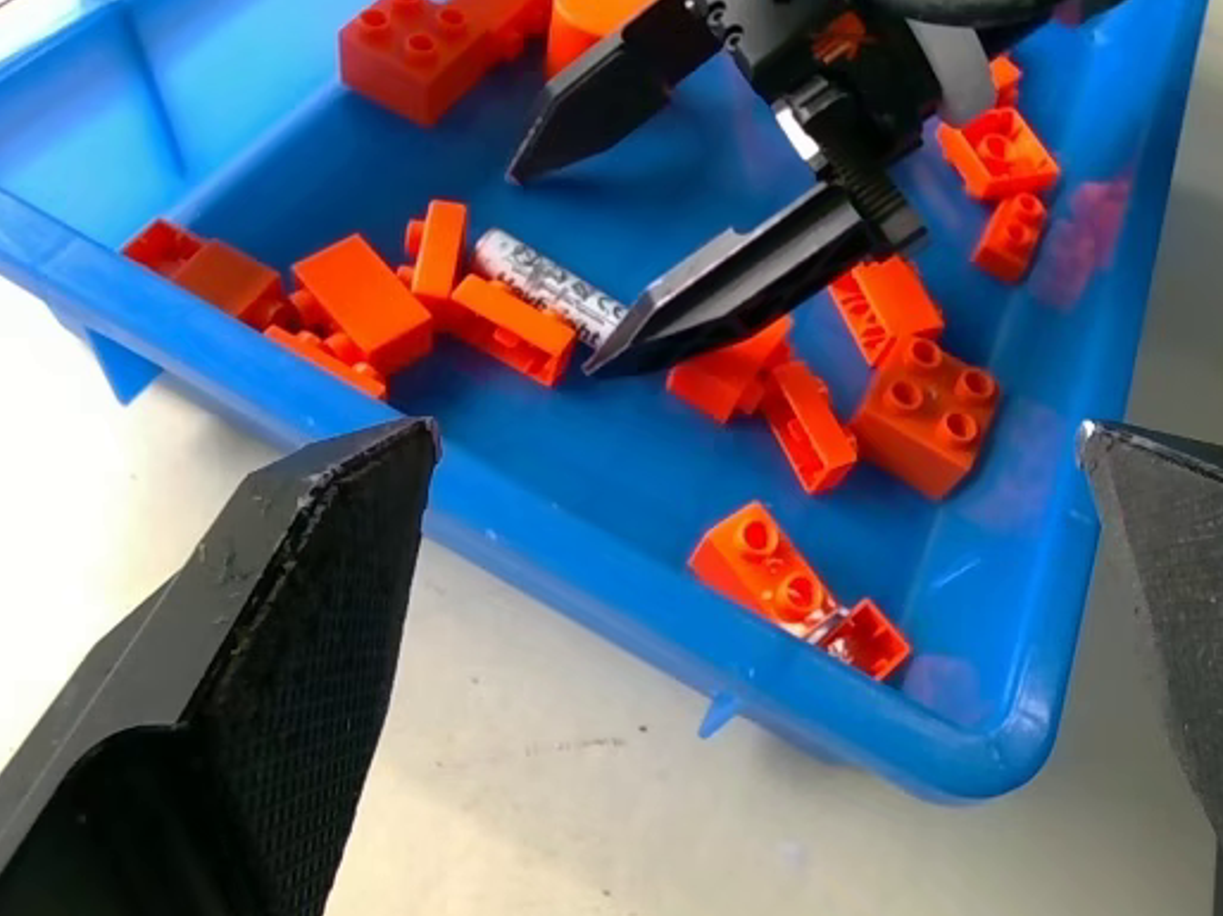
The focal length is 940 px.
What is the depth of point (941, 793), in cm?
14.8
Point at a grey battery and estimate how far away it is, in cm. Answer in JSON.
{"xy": [503, 258], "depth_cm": 22.7}
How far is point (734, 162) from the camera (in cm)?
28.0
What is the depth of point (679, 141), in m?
0.279
